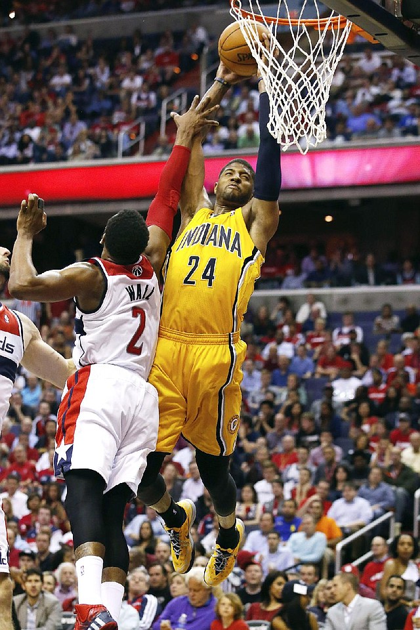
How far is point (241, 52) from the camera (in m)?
6.03
